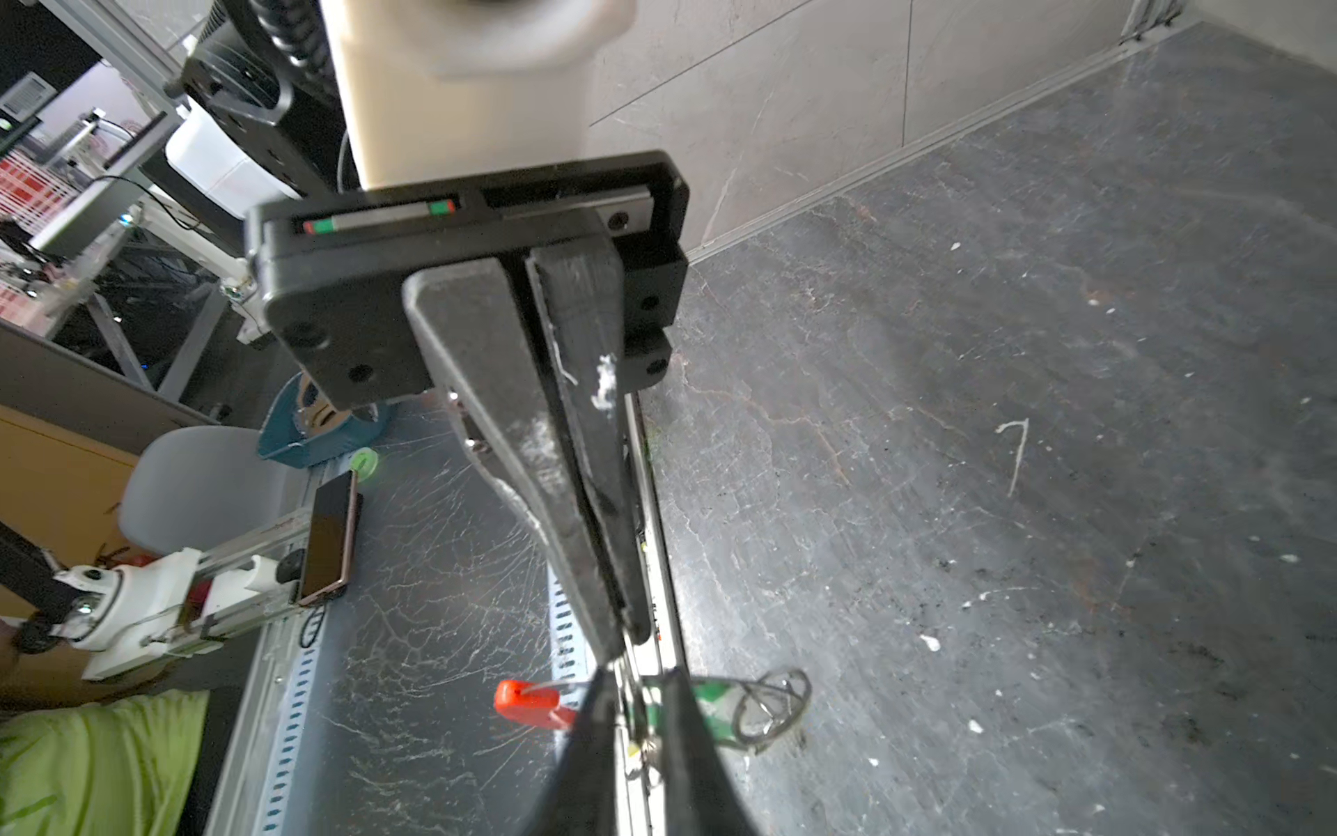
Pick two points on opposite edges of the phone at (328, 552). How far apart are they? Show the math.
Actual span: about 16.7 cm
Edge pixels: (320, 601), (342, 473)
Apparent span = sqrt((342 - 320)^2 + (601 - 473)^2) = 130 px
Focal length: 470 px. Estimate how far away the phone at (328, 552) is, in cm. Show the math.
Depth = focal length * actual span / apparent span = 470 * 16.7 / 130 = 60.4 cm
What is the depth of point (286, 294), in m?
0.087
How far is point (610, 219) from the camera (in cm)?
12.1
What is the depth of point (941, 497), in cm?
39.4
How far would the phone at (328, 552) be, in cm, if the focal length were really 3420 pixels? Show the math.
Depth = focal length * actual span / apparent span = 3420 * 16.7 / 130 = 439.3 cm
